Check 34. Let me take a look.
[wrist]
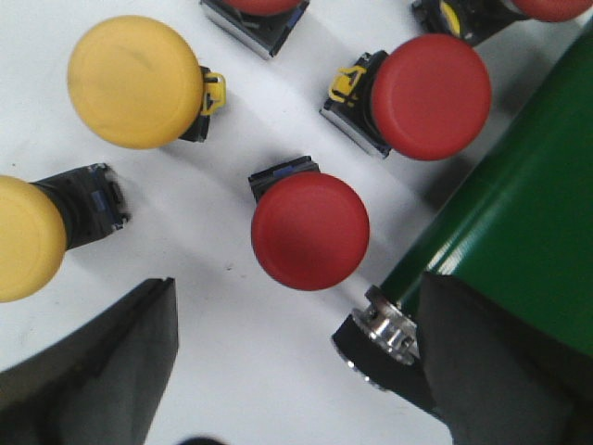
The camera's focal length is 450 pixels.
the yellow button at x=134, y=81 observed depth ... 131 millimeters
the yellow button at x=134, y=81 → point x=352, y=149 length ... 113 millimeters
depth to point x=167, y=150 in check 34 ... 207 millimeters
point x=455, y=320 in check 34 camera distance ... 100 millimeters
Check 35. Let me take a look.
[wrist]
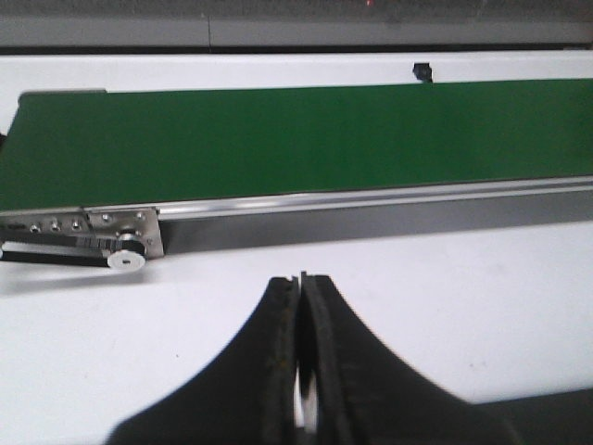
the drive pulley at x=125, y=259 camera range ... 356 millimeters
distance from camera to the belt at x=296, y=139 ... 414 millimeters
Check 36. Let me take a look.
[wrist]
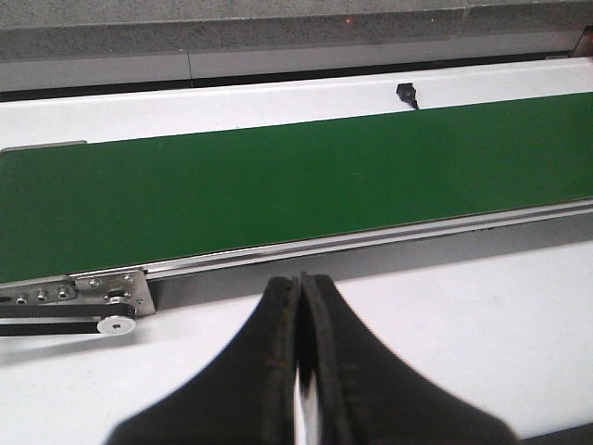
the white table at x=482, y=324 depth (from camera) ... 401 millimeters
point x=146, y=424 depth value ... 57 millimeters
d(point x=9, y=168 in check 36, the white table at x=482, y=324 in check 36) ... 442 millimeters
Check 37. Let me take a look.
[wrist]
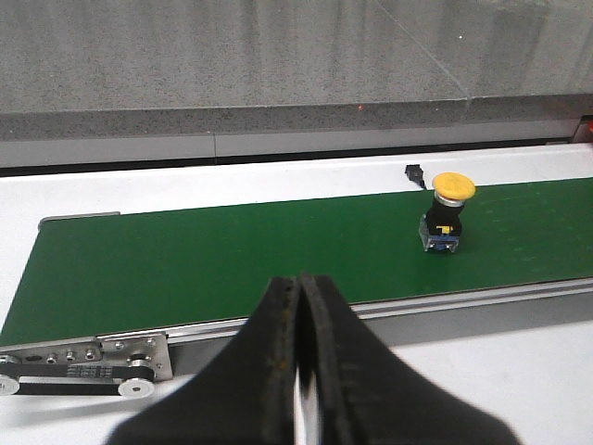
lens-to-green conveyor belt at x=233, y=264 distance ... 429 millimeters
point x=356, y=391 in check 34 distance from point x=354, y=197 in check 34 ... 133 millimeters
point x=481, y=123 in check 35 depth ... 448 millimeters
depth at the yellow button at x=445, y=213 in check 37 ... 419 millimeters
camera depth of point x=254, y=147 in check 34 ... 212 millimeters
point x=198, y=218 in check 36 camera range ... 381 millimeters
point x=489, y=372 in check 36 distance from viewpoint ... 374 millimeters
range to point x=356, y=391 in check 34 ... 233 millimeters
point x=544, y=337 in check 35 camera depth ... 378 millimeters
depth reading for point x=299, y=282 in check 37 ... 112 millimeters
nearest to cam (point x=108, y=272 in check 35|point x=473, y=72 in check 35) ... point x=108, y=272 in check 35
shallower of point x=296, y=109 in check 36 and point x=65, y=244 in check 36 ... point x=65, y=244 in check 36
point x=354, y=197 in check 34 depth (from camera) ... 144 millimeters
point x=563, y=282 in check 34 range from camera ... 161 millimeters
